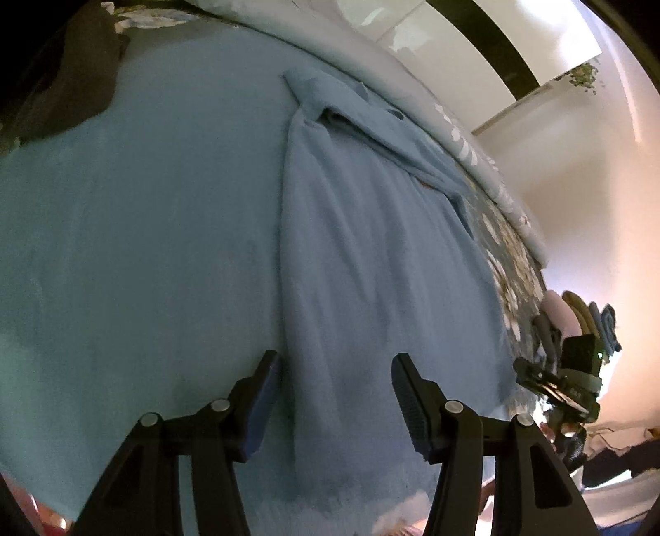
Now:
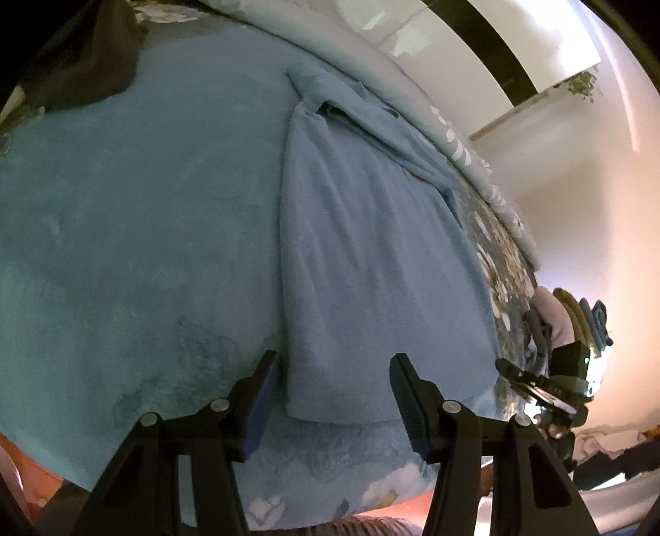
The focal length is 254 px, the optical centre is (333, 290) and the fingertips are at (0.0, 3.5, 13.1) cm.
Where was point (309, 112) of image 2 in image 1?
[309, 121]
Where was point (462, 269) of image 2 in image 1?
[473, 281]
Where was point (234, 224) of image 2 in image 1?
[230, 251]
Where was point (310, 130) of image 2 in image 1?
[311, 142]
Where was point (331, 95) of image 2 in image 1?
[332, 101]
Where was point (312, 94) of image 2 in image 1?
[312, 100]
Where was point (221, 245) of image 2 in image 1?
[217, 278]
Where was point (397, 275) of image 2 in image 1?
[405, 291]
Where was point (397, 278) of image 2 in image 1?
[405, 294]
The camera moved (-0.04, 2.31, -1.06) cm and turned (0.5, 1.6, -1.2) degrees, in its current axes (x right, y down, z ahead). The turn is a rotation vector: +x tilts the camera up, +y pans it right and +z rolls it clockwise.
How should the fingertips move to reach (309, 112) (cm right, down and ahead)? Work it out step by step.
Match in image 1: (309, 121)
Lens distortion: too large to triangulate
Depth by eye ≈ 21.7 cm
Right of the camera ≈ -2.4 cm
Down from the camera ≈ -18.6 cm
Offset = (right, down, depth) - fingertips = (-2.4, -18.6, 21.7) - (0.0, 3.5, 13.1) = (-2.4, -22.1, 8.6) cm
Between the fingers? no
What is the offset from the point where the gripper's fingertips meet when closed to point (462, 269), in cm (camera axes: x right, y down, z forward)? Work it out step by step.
Match in image 1: (473, 281)
Lens distortion: too large to triangulate
Depth by eye ≈ 30.6 cm
Right of the camera ≈ 17.2 cm
Down from the camera ≈ -2.8 cm
Offset = (right, down, depth) - fingertips = (17.2, -2.8, 30.6) - (0.0, 3.5, 13.1) = (17.2, -6.3, 17.5) cm
Between the fingers? no
